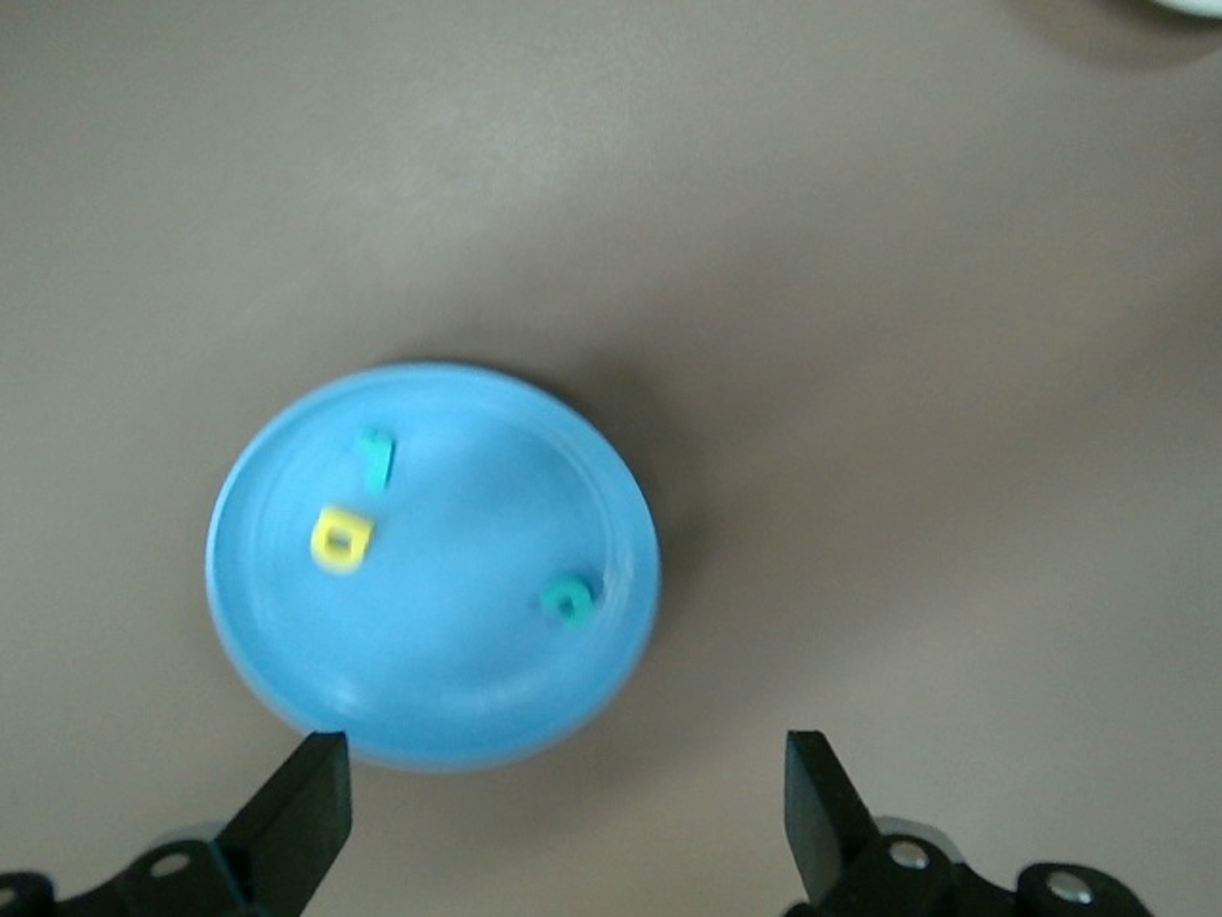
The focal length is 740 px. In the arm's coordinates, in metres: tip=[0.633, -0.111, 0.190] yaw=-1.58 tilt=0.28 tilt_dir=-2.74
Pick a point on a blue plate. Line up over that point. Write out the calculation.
Blue plate: at (434, 566)
Spot straight below the gripper: (547, 469)
Offset right in the image ≈ -0.056 m
Offset up in the image ≈ -0.045 m
Image right, in the arm's axes = (cos(yaw), sin(yaw)) = (cos(-1.58), sin(-1.58)) = (-0.009, -1.000)
Image up, in the arm's axes = (-sin(yaw), cos(yaw)) = (1.000, -0.009)
Move = offset right · image right + offset up · image up = -0.056 · (-0.009, -1.000) + (-0.045) · (1.000, -0.009) = (-0.044, 0.056) m
Target = tip + move = (0.633, -0.111) + (-0.044, 0.056) = (0.589, -0.055) m
Length of the move = √((-0.044)² + 0.056²) = 0.071 m
Lined up before moving (within 0.02 m)? 0.071 ≥ 0.02, so no
